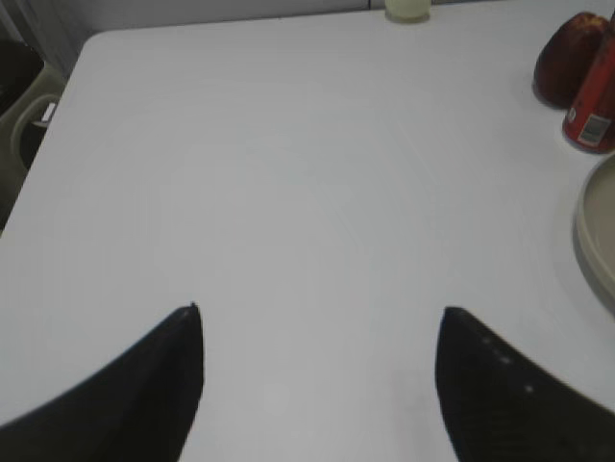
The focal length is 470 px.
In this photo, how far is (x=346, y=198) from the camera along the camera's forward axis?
0.423 m

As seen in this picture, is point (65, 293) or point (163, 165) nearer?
point (65, 293)

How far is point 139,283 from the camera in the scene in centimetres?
37.8

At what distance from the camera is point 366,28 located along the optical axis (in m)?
0.596

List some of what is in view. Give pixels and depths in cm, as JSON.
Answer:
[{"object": "dark red fruit", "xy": [569, 58], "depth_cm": 44.7}]

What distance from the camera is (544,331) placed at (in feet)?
1.106

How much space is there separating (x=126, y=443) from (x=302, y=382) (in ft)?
0.851

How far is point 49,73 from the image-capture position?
1.876 ft

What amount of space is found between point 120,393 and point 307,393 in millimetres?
256

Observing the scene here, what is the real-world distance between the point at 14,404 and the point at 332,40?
1.599ft

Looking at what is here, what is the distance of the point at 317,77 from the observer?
53.8cm

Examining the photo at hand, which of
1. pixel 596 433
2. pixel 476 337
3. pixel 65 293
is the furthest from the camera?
pixel 65 293

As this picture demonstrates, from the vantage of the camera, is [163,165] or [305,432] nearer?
[305,432]

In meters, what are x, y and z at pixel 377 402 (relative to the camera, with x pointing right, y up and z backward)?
(0.044, -0.122, -0.312)

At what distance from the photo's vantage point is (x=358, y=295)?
1.185 ft

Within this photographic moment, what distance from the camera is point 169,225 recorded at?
413mm

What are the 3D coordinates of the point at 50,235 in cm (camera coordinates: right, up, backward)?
(-22.6, -1.5, -41.3)

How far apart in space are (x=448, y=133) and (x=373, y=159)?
0.273ft
